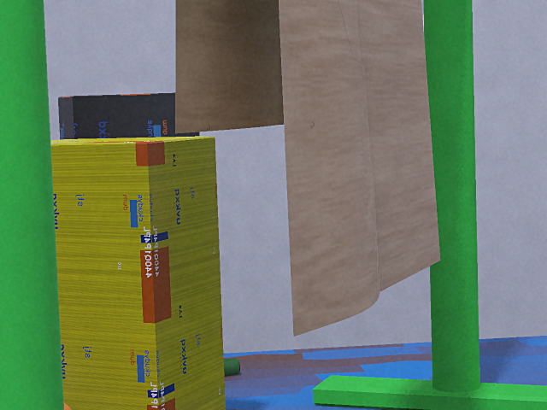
Input: Can you tell how far the spot at pixel column 316, row 126 is from the camera (cm)? Use a full sentence.
Output: The camera's distance to the spot at pixel column 316, row 126 comes out to 39.2 cm.
Input: please estimate depth for the spot at pixel column 0, row 29
(in cm) Use a full sentence.
Output: The depth of the spot at pixel column 0, row 29 is 23.9 cm.
Input: The spot at pixel column 322, row 187 is less than 84 cm from camera, true? (Y/N)
Output: Y
Input: If I drew a straight line from the spot at pixel column 316, row 126 to the spot at pixel column 465, row 278, how long would it be (cm)? Use a full sentence.
Output: Going straight from the spot at pixel column 316, row 126 to the spot at pixel column 465, row 278 covers 29.5 cm.
